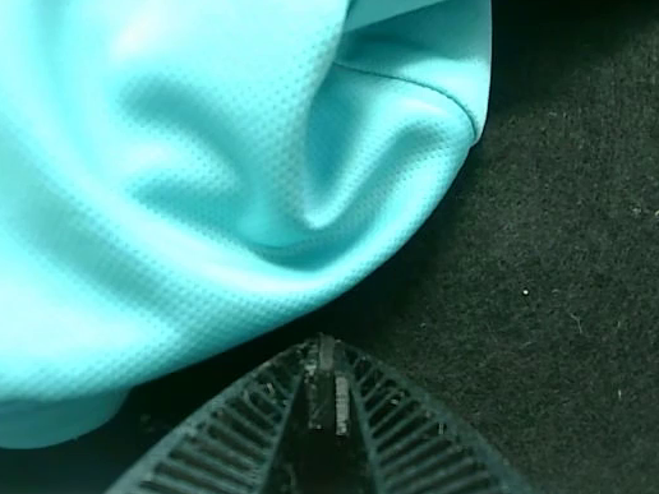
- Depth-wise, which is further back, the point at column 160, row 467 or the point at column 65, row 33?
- The point at column 65, row 33
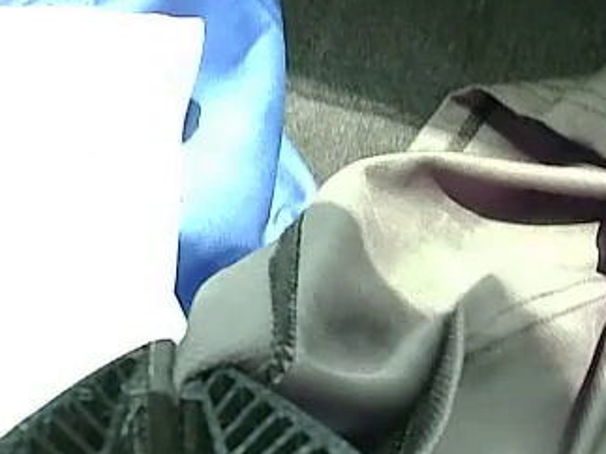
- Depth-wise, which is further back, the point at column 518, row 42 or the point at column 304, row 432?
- The point at column 518, row 42
